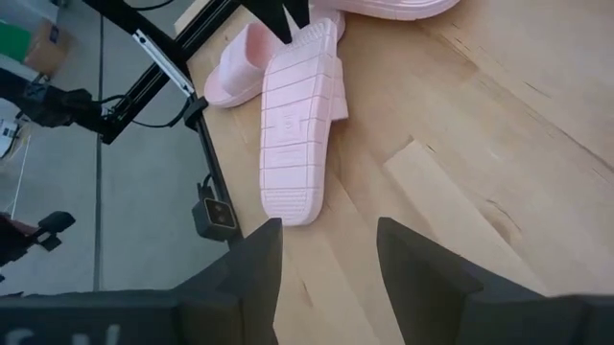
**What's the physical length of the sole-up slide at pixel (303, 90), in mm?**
About 237 millimetres.

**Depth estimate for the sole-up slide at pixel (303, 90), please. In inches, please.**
About 14.1 inches.

